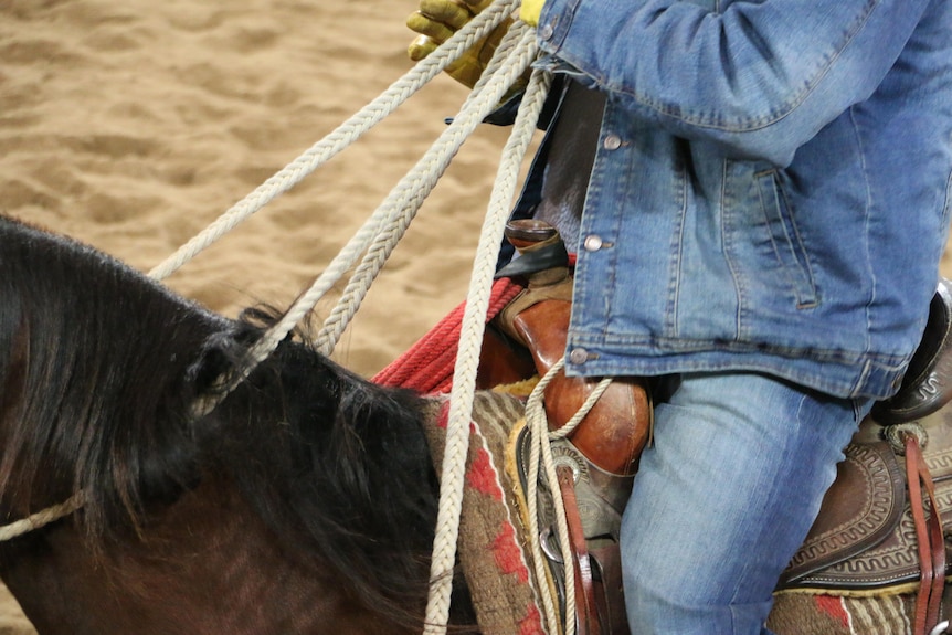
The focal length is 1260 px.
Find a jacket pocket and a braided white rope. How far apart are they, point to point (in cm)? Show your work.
Jacket pocket: at (786, 239), depth ≈ 136.7 cm
Braided white rope: at (394, 218), depth ≈ 141.7 cm
Gap across the image ≈ 42.8 cm
Depth gap = 141.7 - 136.7 = 5.0 cm
Total distance = sqrt(gap across the image^2 + depth gap^2) = sqrt(42.8^2 + 5.0^2) = 43.1 cm
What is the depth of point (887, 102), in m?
1.369
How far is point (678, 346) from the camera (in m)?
1.391
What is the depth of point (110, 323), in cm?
127.5
